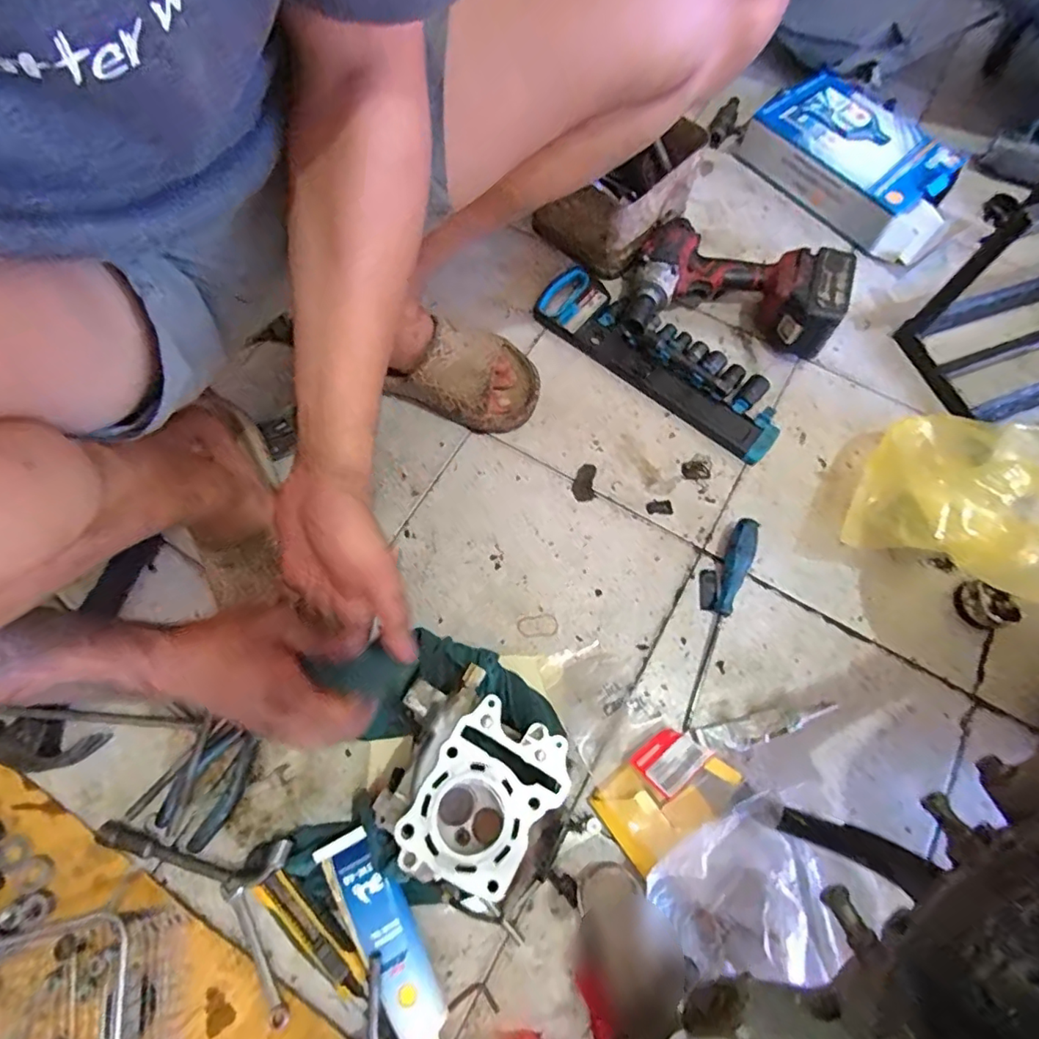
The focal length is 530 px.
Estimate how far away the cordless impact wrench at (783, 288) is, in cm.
65.2
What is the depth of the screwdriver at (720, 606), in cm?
54.0
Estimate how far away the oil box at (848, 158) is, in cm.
72.3
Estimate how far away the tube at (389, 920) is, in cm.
43.8
